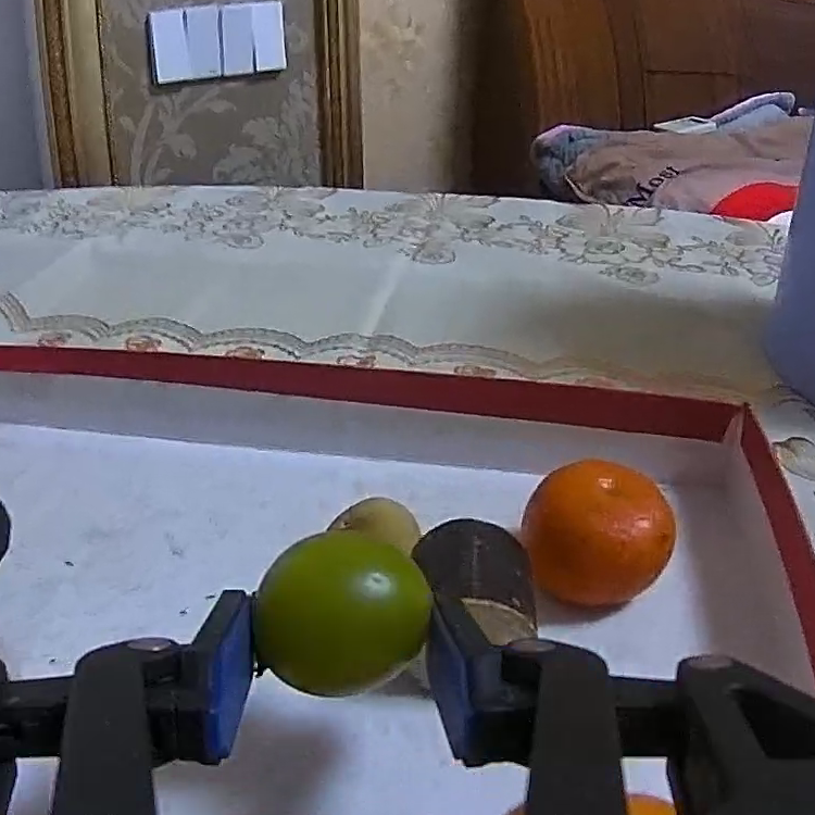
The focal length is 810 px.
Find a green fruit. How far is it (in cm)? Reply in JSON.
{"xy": [341, 615], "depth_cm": 13.1}
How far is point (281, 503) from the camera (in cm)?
27.2
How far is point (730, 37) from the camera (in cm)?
129.7
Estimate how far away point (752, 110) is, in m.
1.298
